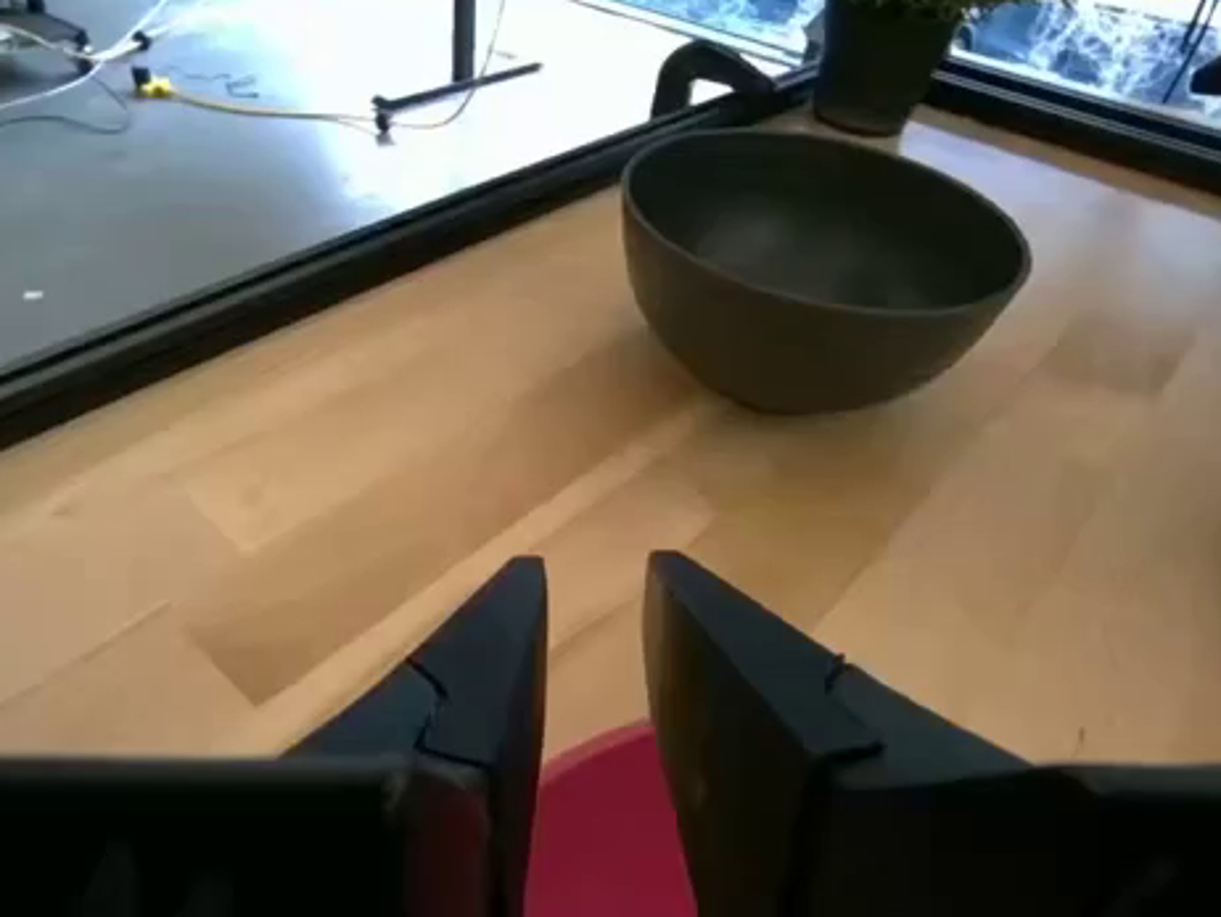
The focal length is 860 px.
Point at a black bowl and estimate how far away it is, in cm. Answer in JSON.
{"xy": [828, 265], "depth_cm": 38.8}
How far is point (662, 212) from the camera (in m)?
0.365
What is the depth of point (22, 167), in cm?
221.7
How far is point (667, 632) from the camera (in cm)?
9.0
